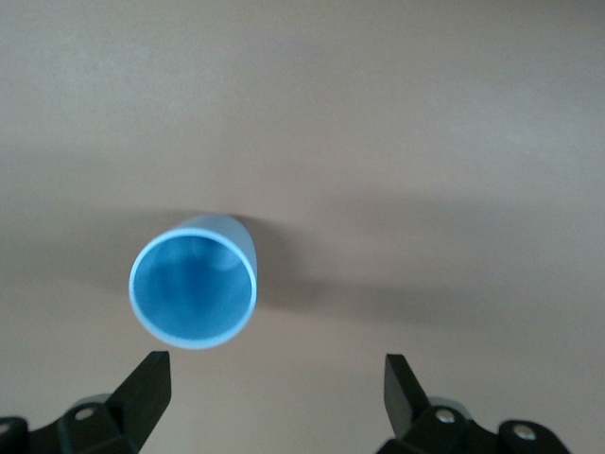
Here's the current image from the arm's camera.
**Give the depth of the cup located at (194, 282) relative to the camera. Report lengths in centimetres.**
30.1 centimetres

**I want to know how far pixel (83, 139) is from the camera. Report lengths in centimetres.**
30.1 centimetres

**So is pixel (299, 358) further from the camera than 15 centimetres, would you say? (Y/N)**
Y

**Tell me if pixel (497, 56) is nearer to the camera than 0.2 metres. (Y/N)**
N

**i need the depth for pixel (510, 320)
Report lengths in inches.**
13.8 inches

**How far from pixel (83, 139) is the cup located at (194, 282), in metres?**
0.150 metres

